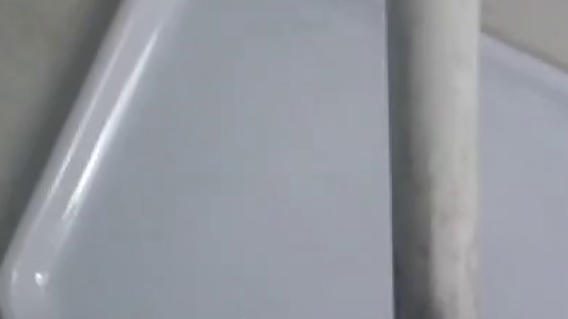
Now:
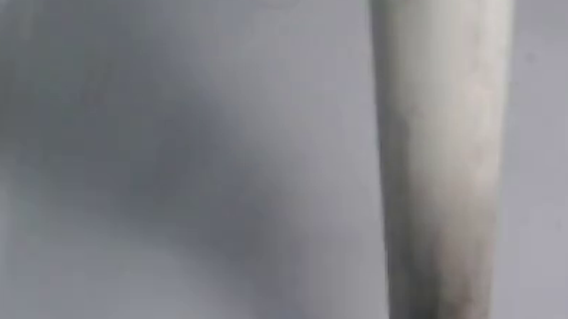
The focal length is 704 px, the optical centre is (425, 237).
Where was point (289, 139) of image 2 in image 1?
[311, 95]
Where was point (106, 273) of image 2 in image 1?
[189, 160]
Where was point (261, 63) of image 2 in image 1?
[302, 54]
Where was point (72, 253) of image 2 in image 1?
[170, 146]
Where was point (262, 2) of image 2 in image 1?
[309, 23]
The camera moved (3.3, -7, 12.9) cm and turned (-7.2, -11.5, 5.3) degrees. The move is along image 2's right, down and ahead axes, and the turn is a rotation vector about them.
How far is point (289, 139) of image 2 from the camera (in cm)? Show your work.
Match in image 1: (311, 95)
Lens distortion: small
Corrected for the turn = (311, 95) rotated by (7.2, 11.5, -5.3) degrees = (435, 8)
Shift in x = 435 - 289 = 146 px
Pixels from centre = 435 - 425 = 10 px
Depth = (focal length × move right - pixels from centre × move ahead) / shift = (704 × 3.3 - 10 × 12.9) / 146 = (2323.2 - 129) / 146 = 2194.2 / 146 = 15.0 cm
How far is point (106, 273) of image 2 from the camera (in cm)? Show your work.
Match in image 1: (189, 160)
Lens distortion: small
Corrected for the turn = (189, 160) rotated by (7.2, 11.5, -5.3) degrees = (325, 90)
Shift in x = 325 - 106 = 219 px
Pixels from centre = 325 - 425 = -100 px
Depth = (focal length × move right - pixels from centre × move ahead) / shift = (704 × 3.3 - (-100) × 12.9) / 219 = (2323.2 - (-1290)) / 219 = 3613.2 / 219 = 16.5 cm
